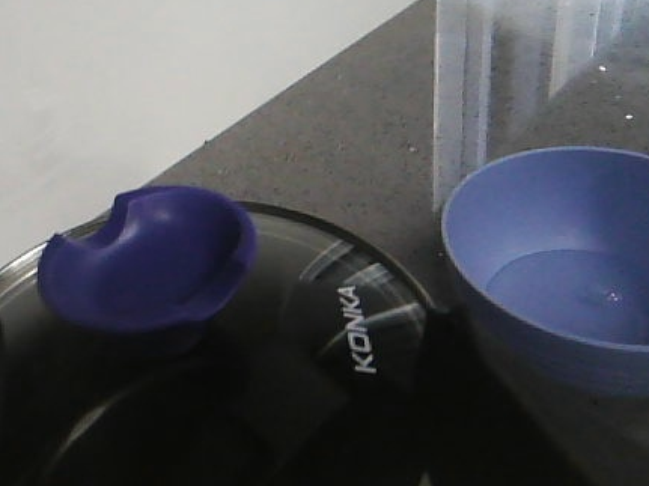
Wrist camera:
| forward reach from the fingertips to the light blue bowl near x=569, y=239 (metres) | 0.281 |
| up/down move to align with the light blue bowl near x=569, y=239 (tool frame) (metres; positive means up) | -0.128 |
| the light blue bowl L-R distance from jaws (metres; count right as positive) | +0.207 |
